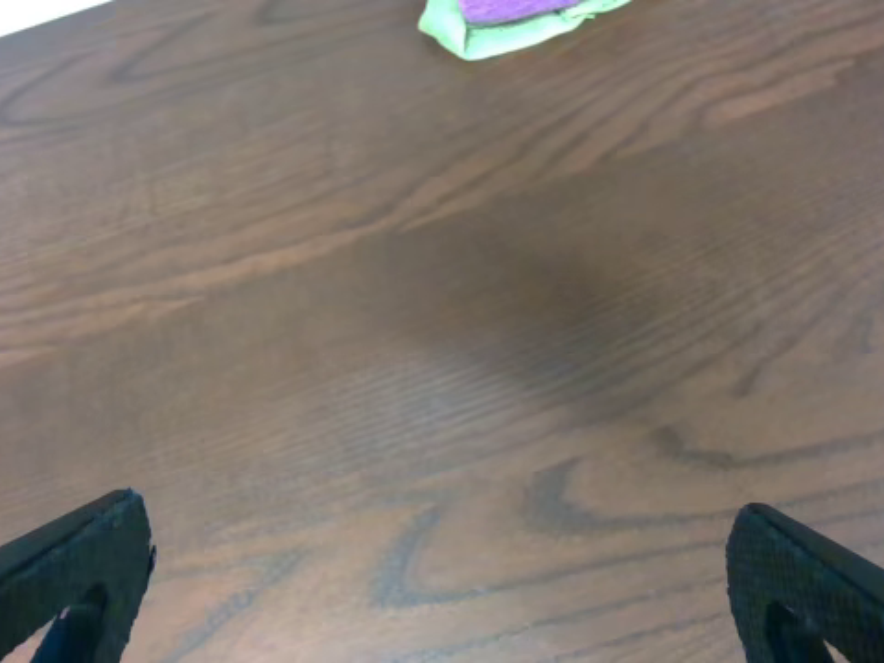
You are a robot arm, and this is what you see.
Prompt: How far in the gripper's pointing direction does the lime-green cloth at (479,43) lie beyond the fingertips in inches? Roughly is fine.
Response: 17 inches

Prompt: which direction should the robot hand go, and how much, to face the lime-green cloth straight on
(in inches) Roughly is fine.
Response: 1 inch to the right and 3 inches up

